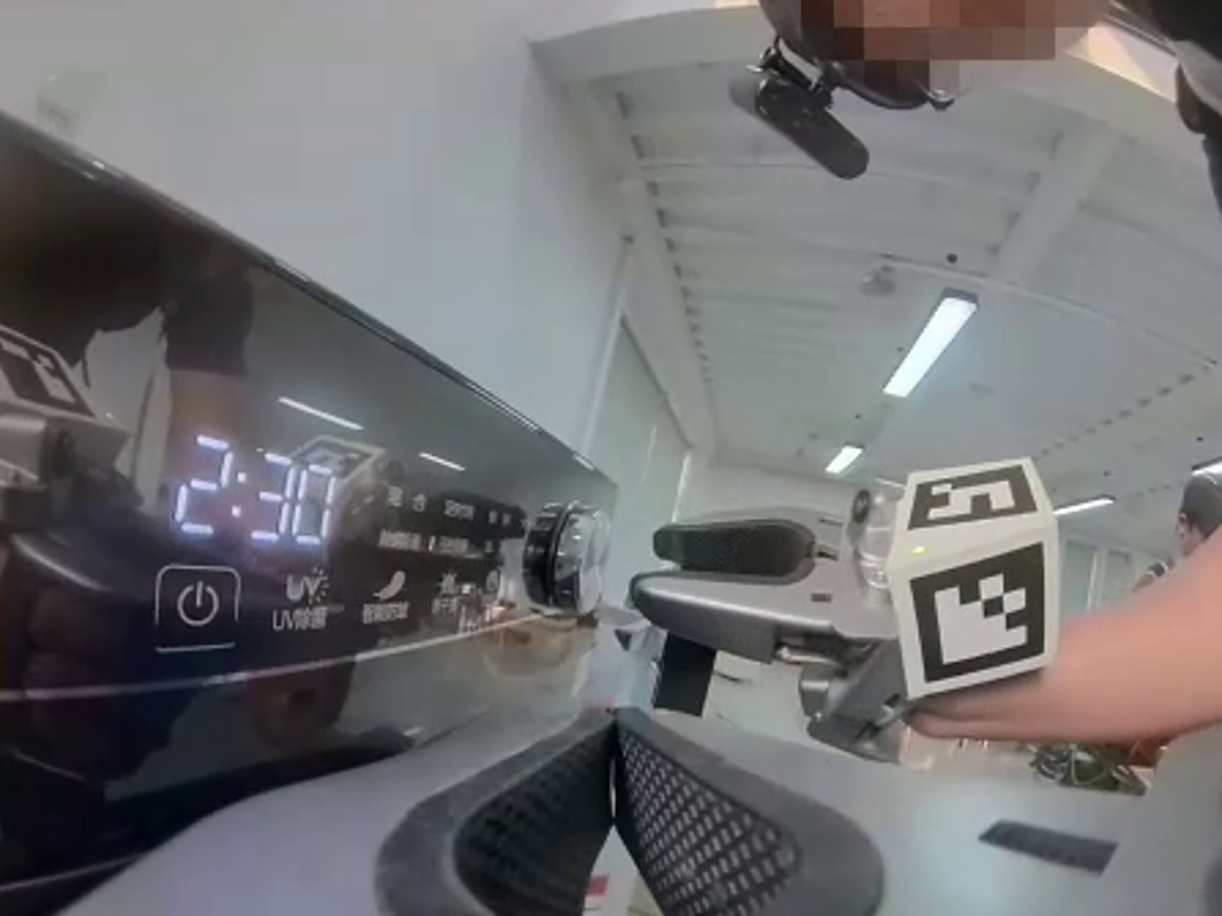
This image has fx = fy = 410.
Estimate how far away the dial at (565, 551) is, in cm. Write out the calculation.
Actual size ≈ 5.5 cm
Edge pixels: (557, 607), (573, 507)
Size in the image = √((573 − 557)² + (607 − 507)²) = 101 px
Distance from the camera = focal length × actual size / size in the image = 410 × 5.5 / 101 = 22.3 cm
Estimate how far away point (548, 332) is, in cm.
153.8
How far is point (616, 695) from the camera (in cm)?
132.1
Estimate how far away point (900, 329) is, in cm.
235.6
